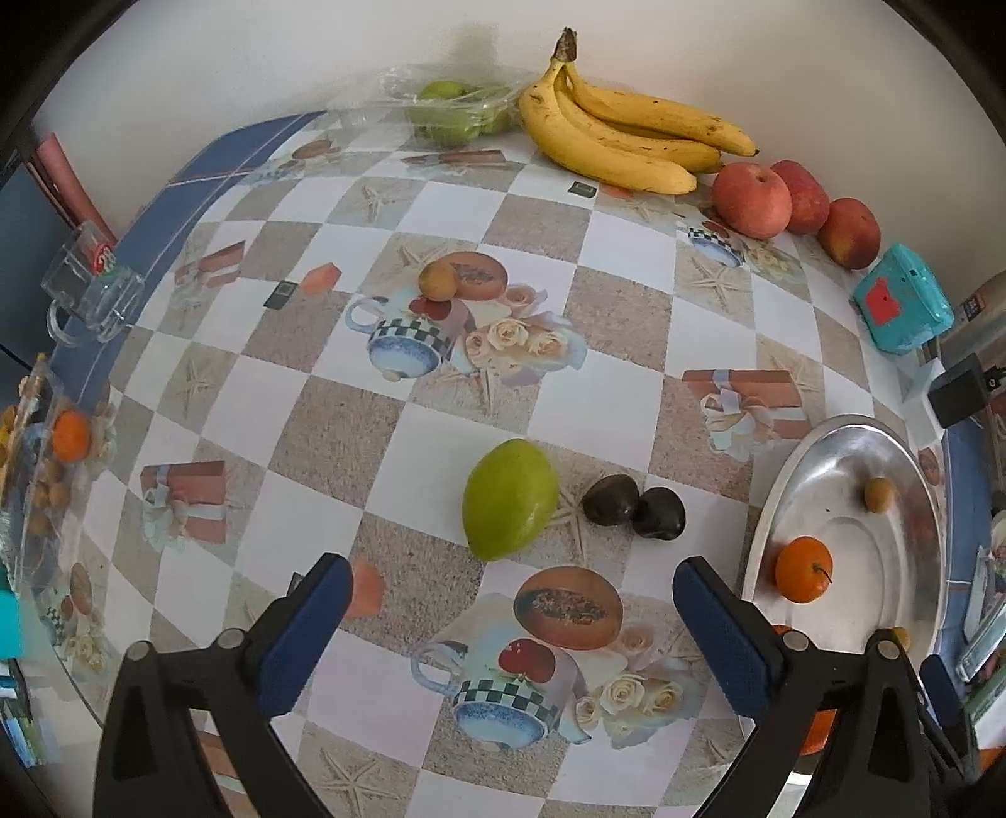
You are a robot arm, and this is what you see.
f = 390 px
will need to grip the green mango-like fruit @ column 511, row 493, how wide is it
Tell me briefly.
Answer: The green mango-like fruit @ column 511, row 493 is approximately 48 millimetres in width.
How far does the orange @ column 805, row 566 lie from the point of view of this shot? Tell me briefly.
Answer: The camera is separated from the orange @ column 805, row 566 by 150 millimetres.
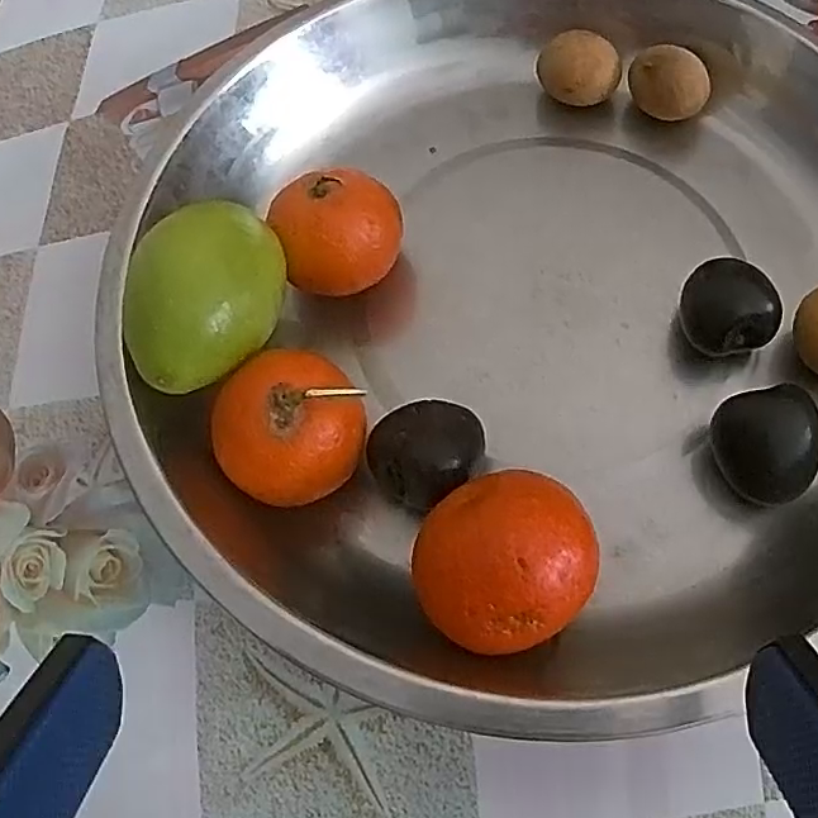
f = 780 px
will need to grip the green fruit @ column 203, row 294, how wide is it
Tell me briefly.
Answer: The green fruit @ column 203, row 294 is approximately 44 millimetres in width.
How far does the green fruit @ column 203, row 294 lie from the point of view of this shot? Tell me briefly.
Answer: The camera is separated from the green fruit @ column 203, row 294 by 168 millimetres.
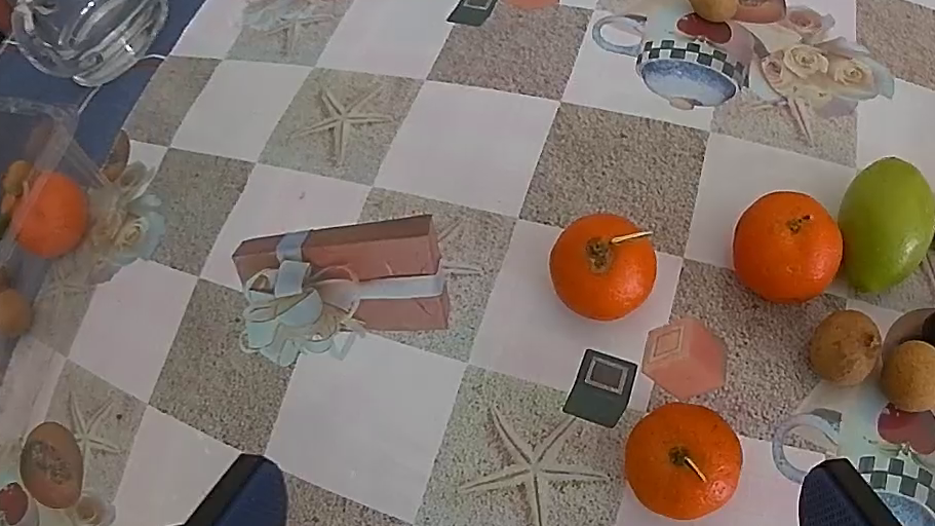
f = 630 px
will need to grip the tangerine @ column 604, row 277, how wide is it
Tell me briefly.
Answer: The tangerine @ column 604, row 277 is approximately 36 millimetres in width.
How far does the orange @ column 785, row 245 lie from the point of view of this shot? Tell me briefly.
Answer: The camera is separated from the orange @ column 785, row 245 by 200 millimetres.
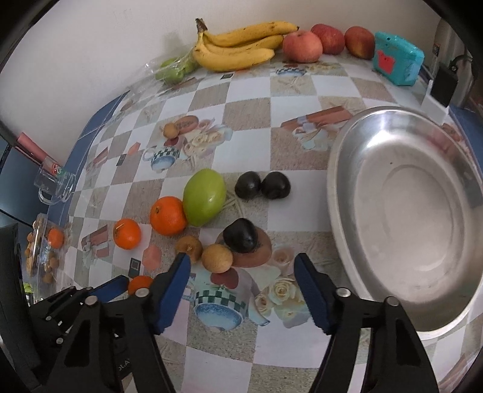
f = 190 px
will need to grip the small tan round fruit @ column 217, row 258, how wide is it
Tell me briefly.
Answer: The small tan round fruit @ column 217, row 258 is approximately 26 millimetres in width.
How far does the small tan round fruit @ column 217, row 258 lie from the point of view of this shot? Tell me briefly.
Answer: The camera is separated from the small tan round fruit @ column 217, row 258 by 145 millimetres.
